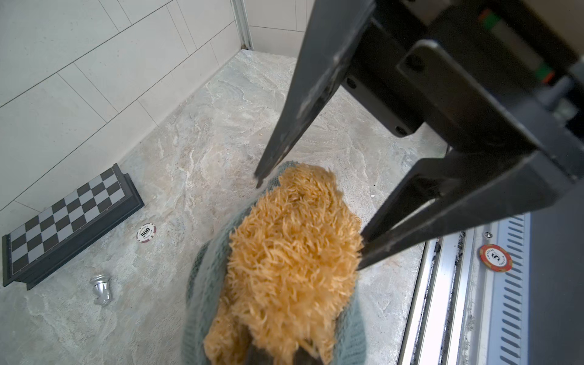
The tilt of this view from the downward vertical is 35°.
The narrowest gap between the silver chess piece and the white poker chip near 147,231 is 0.070 m.
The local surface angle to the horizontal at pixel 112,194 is 0°.
